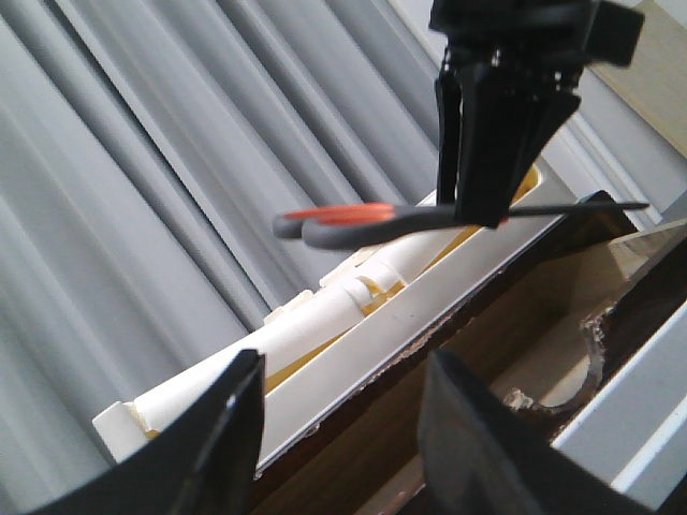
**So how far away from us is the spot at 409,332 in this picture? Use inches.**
From the viewpoint of this photo, the spot at 409,332 is 12.6 inches away.

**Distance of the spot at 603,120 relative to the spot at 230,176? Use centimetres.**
Straight-line distance, the spot at 230,176 to the spot at 603,120: 76.7 centimetres.

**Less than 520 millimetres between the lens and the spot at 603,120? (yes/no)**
no

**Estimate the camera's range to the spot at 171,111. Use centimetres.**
From the lens, the spot at 171,111 is about 89.5 centimetres away.

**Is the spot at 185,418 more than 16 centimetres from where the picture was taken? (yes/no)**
no

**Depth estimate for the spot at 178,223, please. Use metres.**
In camera coordinates, the spot at 178,223 has a depth of 0.831 metres.

